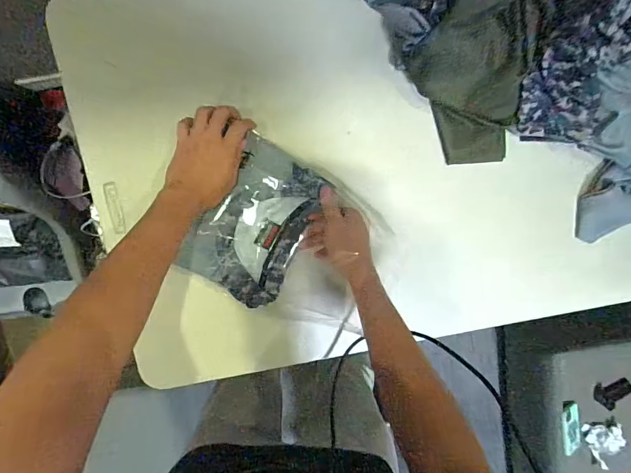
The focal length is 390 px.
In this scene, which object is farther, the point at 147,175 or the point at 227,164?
the point at 147,175

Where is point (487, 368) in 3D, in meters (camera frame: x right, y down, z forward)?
(0.634, 0.489, 1.450)

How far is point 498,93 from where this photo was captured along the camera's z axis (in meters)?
0.535

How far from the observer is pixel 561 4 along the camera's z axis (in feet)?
1.498

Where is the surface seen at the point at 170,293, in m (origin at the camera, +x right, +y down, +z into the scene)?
(-0.222, 0.087, 0.580)

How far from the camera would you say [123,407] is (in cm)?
100.9

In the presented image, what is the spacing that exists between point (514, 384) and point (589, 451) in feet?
0.854

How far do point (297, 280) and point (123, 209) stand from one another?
28.0 cm

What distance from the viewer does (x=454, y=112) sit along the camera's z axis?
1.852ft

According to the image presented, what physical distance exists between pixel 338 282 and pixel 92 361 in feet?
1.192

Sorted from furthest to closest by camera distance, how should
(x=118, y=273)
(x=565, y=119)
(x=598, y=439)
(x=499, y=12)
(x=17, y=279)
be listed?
(x=598, y=439)
(x=17, y=279)
(x=565, y=119)
(x=499, y=12)
(x=118, y=273)

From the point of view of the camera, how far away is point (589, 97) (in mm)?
527

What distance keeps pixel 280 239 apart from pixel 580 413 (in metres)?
1.180

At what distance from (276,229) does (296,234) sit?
0.031 m

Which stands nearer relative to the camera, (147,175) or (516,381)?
(147,175)

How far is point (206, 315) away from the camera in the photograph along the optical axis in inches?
23.32

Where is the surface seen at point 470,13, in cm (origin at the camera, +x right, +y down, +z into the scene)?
(18.8, -27.2, 47.7)

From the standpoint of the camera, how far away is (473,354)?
142.9 centimetres

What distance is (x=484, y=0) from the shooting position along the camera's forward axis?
46.8 centimetres

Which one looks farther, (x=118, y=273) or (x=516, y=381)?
(x=516, y=381)

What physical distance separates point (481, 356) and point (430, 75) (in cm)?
120.6

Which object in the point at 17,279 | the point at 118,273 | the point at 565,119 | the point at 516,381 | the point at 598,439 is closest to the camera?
the point at 118,273

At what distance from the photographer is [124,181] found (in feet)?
1.837
